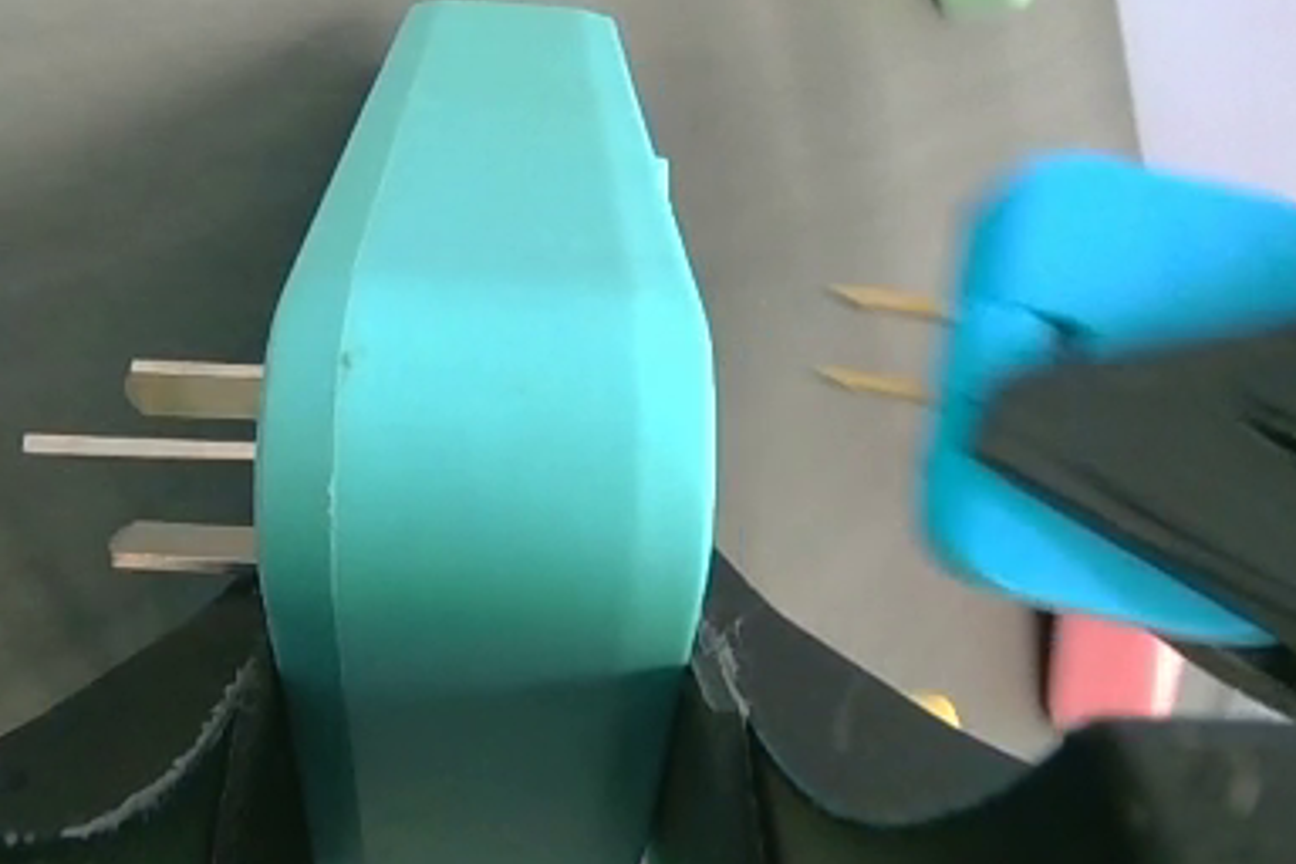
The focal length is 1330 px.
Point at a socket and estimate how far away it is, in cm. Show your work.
Pixel: (491, 298)
Edges: (261, 555), (710, 555)
Apparent size = 710 - 261 = 449 px
True size ~ 3.1 cm
Depth = focal length * true size / apparent size = 1330 * 3.1 / 449 = 9.2 cm
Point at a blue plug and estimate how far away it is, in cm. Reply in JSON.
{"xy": [1172, 251], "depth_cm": 18.8}
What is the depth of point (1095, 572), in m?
0.181
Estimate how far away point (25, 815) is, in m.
0.068
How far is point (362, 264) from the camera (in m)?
0.096
